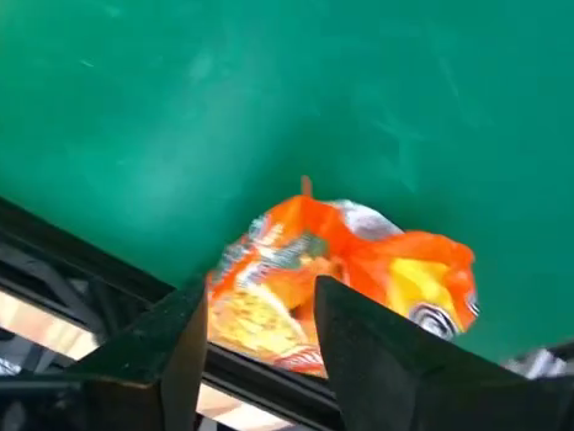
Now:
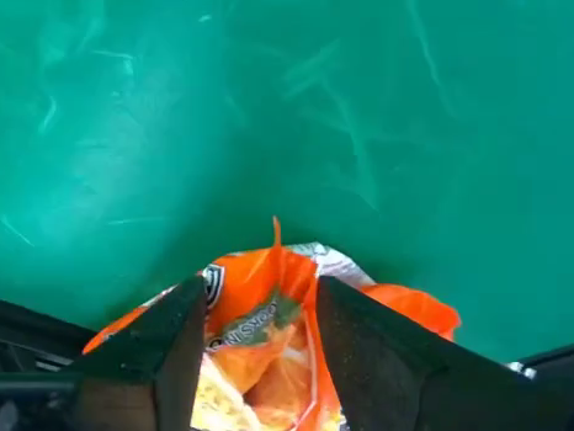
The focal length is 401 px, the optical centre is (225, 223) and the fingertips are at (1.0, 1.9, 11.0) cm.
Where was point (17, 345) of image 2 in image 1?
[127, 292]
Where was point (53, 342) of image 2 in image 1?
[148, 293]
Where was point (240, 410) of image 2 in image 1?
[290, 324]
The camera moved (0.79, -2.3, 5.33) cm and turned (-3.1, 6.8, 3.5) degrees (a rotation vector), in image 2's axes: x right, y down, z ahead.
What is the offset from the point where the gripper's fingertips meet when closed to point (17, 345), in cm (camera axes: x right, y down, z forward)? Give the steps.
In image 1: (127, 292)
Lens distortion: small
Corrected for the turn = (127, 292) rotated by (3.1, -6.8, -3.5) degrees = (80, 279)
Disparity in y = 279 - 345 = -66 px
Pixels from centre = 279 - 223 = 56 px
Depth = (focal length × move down - pixels from centre × move ahead) / disparity = (401 × (-2.3) - 56 × 5.33) / (-66) = (-922.3 - 298.48) / (-66) = -1220.78 / (-66) = 18.5 cm
Right of the camera = (x - centre x) × depth / focal length = (17 - 225) × 18.5 / 401 = -9.6 cm
Down from the camera = (y - centre y) × depth / focal length = (345 - 223) × 18.5 / 401 = 5.6 cm
From the fingertips = (right, down, depth) - fingertips = (-9.6, 5.6, 18.5) - (1.0, 1.9, 11.0) = (-10.6, 3.7, 7.5) cm
Between the fingers? no
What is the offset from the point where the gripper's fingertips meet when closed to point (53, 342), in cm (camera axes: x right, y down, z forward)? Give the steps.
In image 1: (148, 293)
Lens distortion: small
Corrected for the turn = (148, 293) rotated by (3.1, -6.8, -3.5) degrees = (102, 279)
Disparity in y = 279 - 342 = -63 px
Pixels from centre = 279 - 223 = 56 px
Depth = (focal length × move down - pixels from centre × move ahead) / disparity = (401 × (-2.3) - 56 × 5.33) / (-63) = (-922.3 - 298.48) / (-63) = -1220.78 / (-63) = 19.4 cm
Right of the camera ≈ -8.4 cm
Down from the camera ≈ 5.9 cm
From the fingertips = (right, down, depth) - fingertips = (-8.4, 5.9, 19.4) - (1.0, 1.9, 11.0) = (-9.4, 4.0, 8.4) cm
Between the fingers? no
